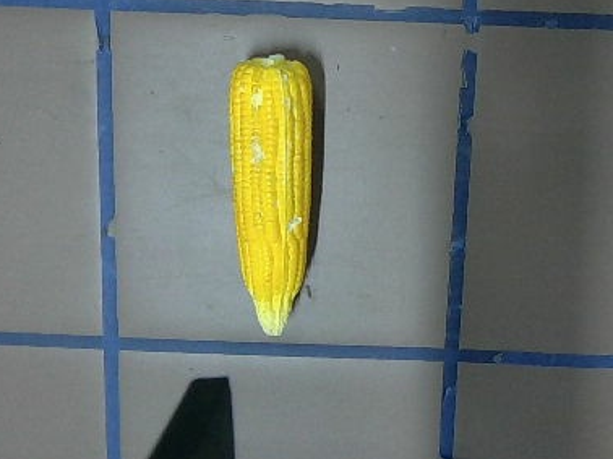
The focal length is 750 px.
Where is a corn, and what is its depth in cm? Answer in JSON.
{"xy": [271, 94], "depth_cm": 44.7}
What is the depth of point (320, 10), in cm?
48.4
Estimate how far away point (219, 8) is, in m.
0.48
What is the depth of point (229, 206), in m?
0.51
